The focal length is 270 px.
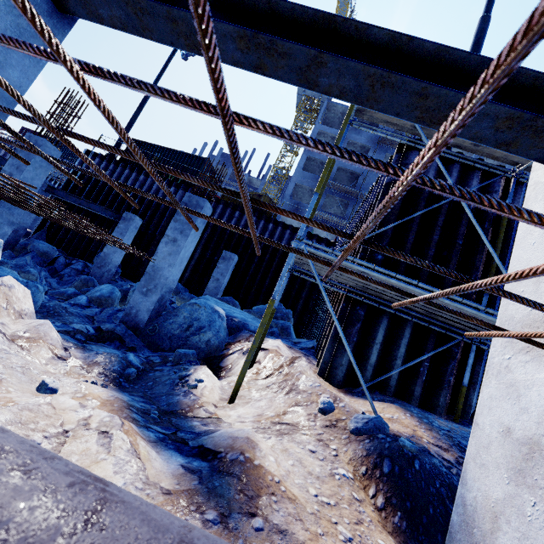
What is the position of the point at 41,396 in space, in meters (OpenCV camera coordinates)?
(-1.76, 0.95, 2.08)

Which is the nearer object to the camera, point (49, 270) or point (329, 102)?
point (49, 270)

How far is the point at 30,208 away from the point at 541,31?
8298 mm

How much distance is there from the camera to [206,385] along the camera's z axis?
4168 millimetres

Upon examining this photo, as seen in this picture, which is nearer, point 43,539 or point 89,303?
point 43,539

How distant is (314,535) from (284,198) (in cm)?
3242

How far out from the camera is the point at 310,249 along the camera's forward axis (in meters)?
4.41

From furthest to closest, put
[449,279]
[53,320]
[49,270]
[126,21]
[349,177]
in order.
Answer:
[349,177], [49,270], [53,320], [449,279], [126,21]

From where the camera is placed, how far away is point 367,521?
2.15 m

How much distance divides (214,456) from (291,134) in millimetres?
2492

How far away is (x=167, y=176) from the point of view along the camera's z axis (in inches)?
672

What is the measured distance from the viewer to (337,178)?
3638cm

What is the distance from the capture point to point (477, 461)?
5.53 feet

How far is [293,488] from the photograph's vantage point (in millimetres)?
2160

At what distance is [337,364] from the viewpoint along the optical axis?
5613mm

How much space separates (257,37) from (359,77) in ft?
2.65

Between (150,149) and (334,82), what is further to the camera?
(150,149)

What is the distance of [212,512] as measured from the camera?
1649 millimetres

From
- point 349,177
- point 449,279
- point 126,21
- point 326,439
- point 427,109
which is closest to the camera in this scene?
point 427,109

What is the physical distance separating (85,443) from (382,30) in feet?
11.6

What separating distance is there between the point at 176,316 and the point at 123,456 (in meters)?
4.91

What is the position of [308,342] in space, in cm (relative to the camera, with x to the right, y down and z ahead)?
(105, 206, 789)

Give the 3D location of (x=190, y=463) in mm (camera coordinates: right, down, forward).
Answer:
(-627, 1481, 2102)
